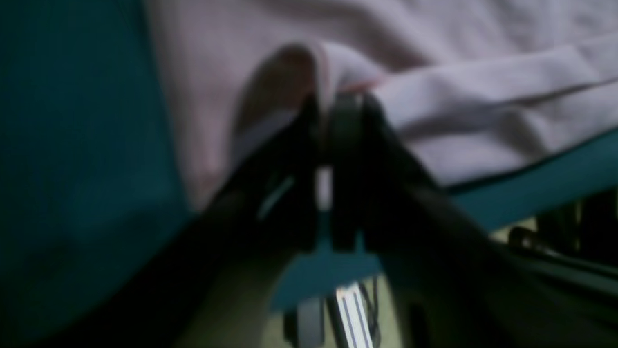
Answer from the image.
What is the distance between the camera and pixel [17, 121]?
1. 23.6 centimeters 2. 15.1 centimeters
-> 2
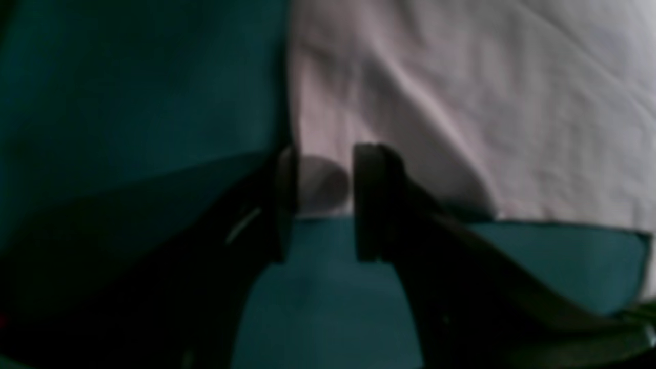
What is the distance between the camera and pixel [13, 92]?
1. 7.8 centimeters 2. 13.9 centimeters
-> 1
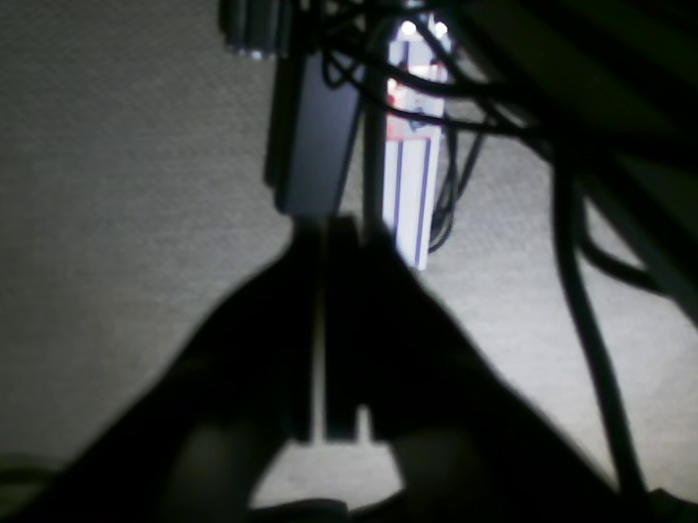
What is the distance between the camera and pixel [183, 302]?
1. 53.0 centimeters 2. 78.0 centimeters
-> 2
